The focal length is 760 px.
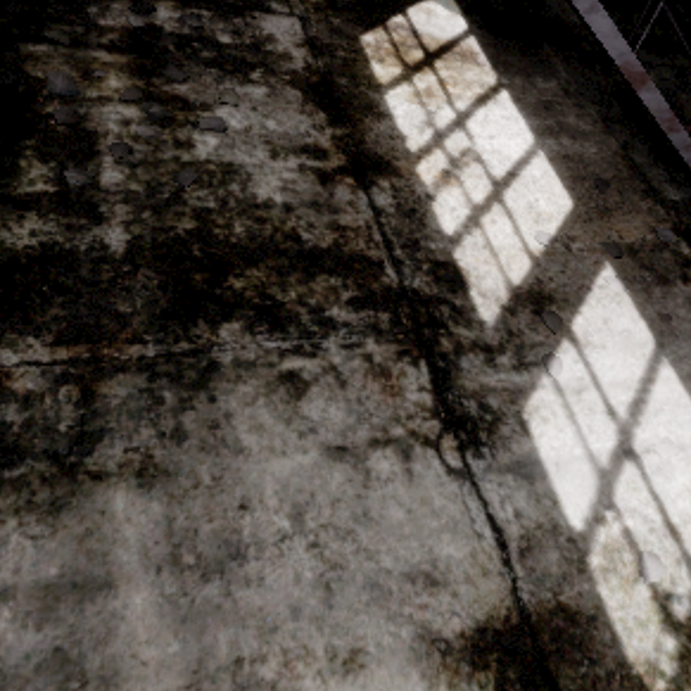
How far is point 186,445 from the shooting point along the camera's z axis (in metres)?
3.94

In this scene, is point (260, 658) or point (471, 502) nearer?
point (260, 658)

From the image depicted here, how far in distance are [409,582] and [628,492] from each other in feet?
4.81

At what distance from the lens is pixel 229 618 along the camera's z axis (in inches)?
137

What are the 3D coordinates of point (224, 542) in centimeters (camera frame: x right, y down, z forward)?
(-52, 87, 368)

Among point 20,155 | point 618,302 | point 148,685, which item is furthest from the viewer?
point 618,302

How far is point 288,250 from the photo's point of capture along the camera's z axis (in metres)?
4.91

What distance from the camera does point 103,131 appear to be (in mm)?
5203

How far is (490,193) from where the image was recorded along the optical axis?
579cm

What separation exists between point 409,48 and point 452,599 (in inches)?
201

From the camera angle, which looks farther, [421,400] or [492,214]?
[492,214]

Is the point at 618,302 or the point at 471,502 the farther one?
the point at 618,302

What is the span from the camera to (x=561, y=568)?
13.0ft

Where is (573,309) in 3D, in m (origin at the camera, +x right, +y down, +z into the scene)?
(1.62, -0.26, 5.18)

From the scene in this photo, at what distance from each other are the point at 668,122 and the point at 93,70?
4.21 metres

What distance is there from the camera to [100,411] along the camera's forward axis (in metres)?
3.96

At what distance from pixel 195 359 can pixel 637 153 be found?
15.4 feet

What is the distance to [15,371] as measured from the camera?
3992mm

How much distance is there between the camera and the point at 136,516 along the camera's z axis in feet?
12.1

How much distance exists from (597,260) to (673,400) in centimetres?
127

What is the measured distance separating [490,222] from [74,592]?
3614 millimetres

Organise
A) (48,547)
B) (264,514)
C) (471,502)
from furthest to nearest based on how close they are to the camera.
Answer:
(471,502), (264,514), (48,547)

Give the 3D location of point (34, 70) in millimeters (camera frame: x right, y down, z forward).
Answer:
(-2128, -1941, 5432)
